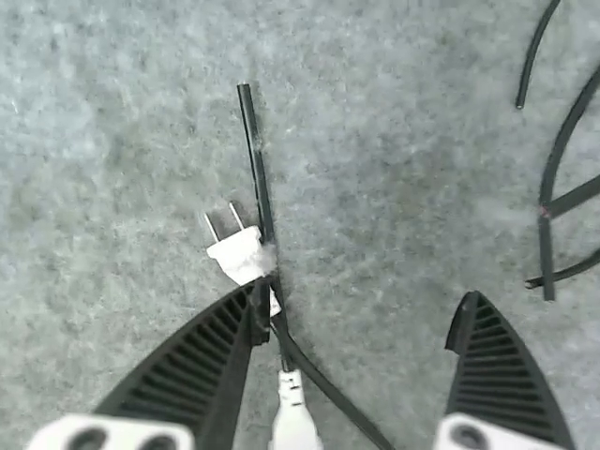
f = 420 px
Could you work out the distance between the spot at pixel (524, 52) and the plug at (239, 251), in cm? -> 16.3 centimetres
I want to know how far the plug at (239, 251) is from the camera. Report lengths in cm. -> 18.4 centimetres
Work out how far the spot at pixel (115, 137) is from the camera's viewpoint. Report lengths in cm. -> 18.9 centimetres
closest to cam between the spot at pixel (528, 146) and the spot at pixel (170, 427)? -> the spot at pixel (170, 427)
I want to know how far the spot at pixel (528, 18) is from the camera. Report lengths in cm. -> 20.1 centimetres
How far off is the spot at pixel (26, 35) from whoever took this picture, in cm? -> 18.2 centimetres
